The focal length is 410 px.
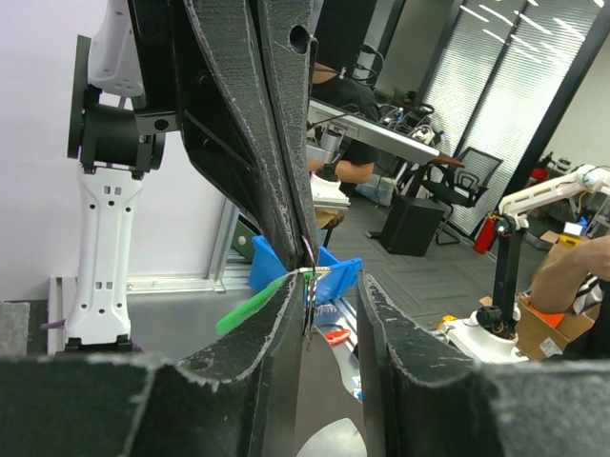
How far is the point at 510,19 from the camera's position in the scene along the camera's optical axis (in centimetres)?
387.6

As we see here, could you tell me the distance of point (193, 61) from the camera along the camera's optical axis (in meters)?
0.156

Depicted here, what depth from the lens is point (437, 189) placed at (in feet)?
12.478

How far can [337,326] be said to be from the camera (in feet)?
2.868

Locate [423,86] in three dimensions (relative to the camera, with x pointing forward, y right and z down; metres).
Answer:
(4.511, 1.329, -1.594)

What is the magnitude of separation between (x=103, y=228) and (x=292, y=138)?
37.7 centimetres

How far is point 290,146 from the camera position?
14.3cm

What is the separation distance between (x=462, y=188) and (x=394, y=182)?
26.69 inches

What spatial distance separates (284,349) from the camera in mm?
88

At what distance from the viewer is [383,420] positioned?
66 mm

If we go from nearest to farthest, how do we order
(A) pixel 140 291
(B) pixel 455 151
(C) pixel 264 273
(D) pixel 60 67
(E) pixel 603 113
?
(D) pixel 60 67 → (A) pixel 140 291 → (C) pixel 264 273 → (E) pixel 603 113 → (B) pixel 455 151

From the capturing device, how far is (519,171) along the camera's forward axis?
3.787 meters

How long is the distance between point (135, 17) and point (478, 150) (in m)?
4.221

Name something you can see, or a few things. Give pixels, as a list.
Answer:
- keyring (310, 298)

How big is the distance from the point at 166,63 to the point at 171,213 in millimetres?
665

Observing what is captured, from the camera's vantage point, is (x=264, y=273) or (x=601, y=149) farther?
(x=601, y=149)

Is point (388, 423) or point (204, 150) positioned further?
point (204, 150)

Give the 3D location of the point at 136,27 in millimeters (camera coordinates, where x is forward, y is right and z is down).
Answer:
(152, -60, -72)
